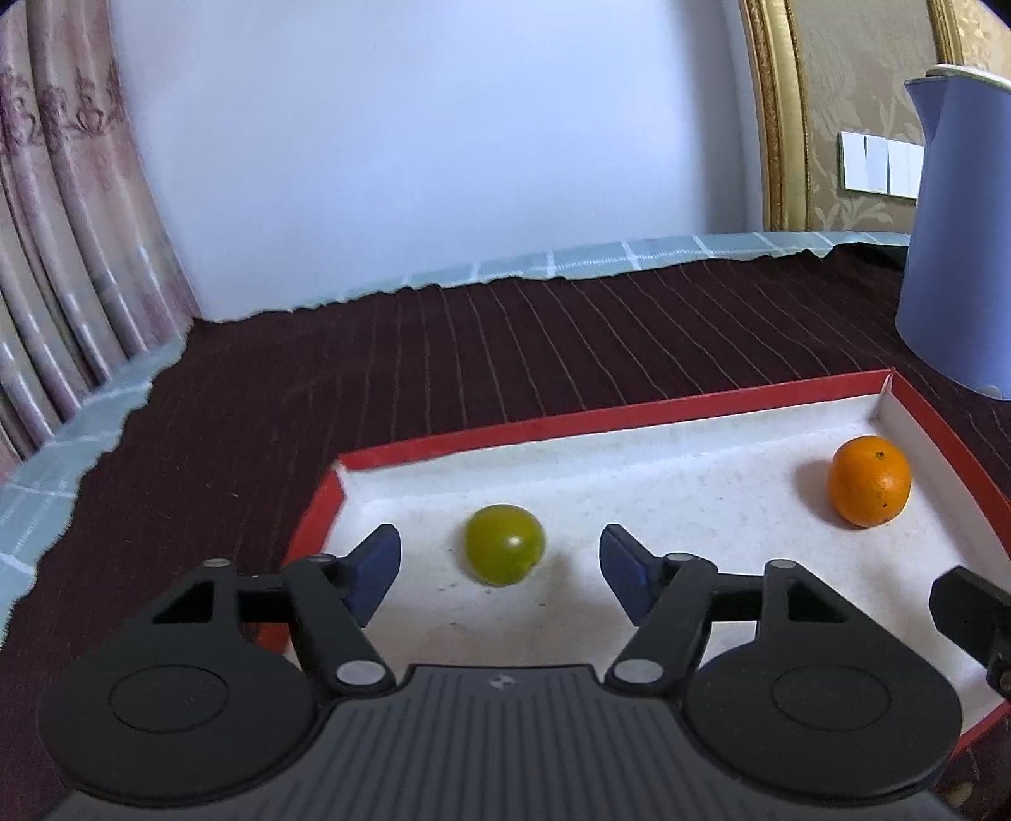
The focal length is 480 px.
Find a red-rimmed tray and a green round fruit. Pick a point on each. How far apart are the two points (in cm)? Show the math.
Red-rimmed tray: pixel (569, 424), depth ≈ 22.6 cm
Green round fruit: pixel (505, 544), depth ≈ 18.4 cm
Gap in the image plane ≈ 5.7 cm
Depth gap = 22.6 − 18.4 = 4.2 cm
Distance = √(gap in the image plane² + depth gap²) = √(5.7² + 4.2²) = 7.1 cm
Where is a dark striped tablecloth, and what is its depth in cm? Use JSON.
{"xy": [443, 354], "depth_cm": 37.7}
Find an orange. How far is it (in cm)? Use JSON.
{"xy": [869, 480], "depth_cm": 15.5}
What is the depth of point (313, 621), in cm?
7.2
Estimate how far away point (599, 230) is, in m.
0.74
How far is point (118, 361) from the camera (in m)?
0.75
